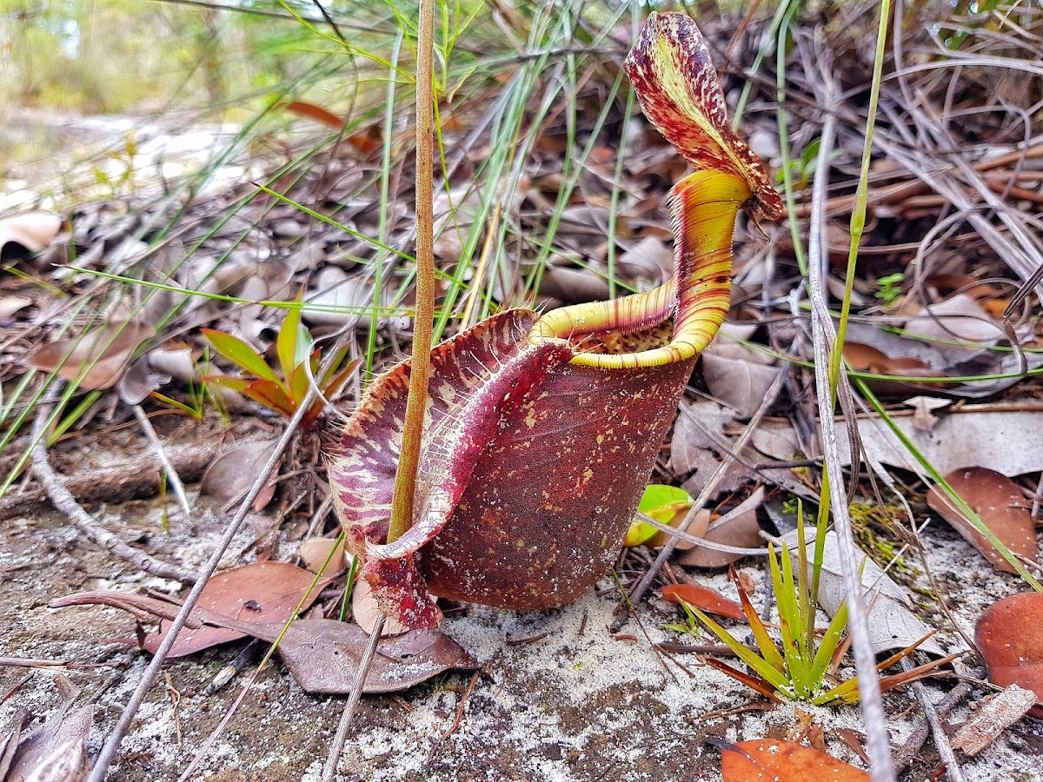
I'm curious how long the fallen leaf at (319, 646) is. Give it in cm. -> 10.5 cm
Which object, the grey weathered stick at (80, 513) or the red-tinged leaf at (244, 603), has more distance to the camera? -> the grey weathered stick
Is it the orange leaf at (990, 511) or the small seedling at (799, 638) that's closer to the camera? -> the small seedling
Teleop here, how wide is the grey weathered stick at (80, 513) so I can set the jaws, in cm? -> 0.5 cm
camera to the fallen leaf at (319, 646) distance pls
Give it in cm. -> 19.7 cm
